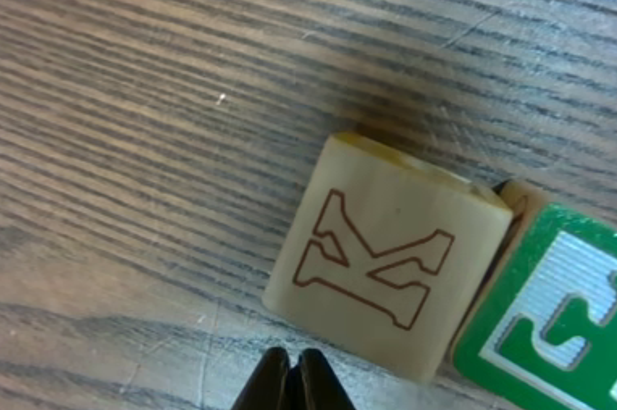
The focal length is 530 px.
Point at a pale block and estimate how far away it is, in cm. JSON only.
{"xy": [398, 230], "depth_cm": 7.8}
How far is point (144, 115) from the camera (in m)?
0.118
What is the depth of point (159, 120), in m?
0.117
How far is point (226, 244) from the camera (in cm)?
11.7
